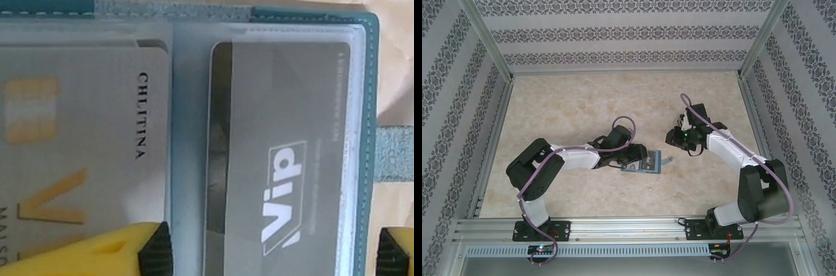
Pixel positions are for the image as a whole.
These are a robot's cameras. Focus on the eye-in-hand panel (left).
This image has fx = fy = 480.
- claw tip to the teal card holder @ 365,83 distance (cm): 7.7
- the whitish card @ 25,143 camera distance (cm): 8.2
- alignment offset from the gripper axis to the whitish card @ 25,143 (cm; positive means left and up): [4.3, 2.5]
